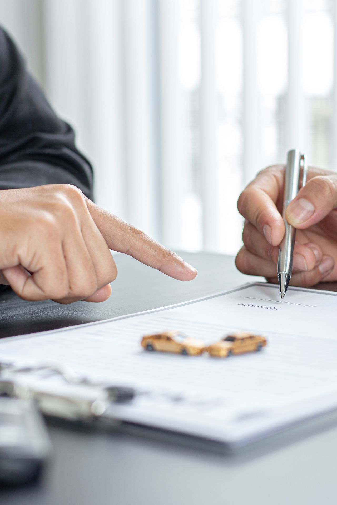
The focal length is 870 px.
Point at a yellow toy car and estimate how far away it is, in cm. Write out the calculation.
Pixel: (173, 343)
Endpoints: (141, 340), (204, 347)
Apparent span = √((204 - 141)² + (347 - 340)²) = 63 px
True span ≈ 3.7 cm
Depth = focal length × true span / apparent span = 870 × 3.7 / 63 = 51.1 cm
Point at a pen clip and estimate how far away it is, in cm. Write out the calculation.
Pixel: (303, 170)
Endpoints: (302, 187), (304, 154)
Apparent span = √((304 - 302)² + (187 - 154)²) = 33 px
True span ≈ 3.1 cm
Depth = focal length × true span / apparent span = 870 × 3.1 / 33 = 81.7 cm
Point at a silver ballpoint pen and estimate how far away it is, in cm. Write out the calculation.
Pixel: (289, 235)
Endpoints: (281, 297), (296, 149)
Apparent span = √((296 - 281)² + (297 - 149)²) = 149 px
True span ≈ 13.4 cm
Depth = focal length × true span / apparent span = 870 × 13.4 / 149 = 78.2 cm
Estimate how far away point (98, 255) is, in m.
0.627
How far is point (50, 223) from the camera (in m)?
0.598
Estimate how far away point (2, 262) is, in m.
0.606
